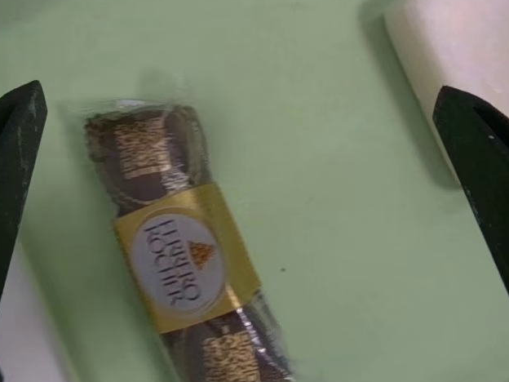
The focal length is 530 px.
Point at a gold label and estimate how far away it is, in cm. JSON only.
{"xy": [196, 277], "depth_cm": 17.5}
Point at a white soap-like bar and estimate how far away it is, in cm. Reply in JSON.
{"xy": [482, 37], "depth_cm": 20.2}
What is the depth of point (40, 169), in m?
0.213
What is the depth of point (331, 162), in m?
0.220
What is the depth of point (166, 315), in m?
0.179
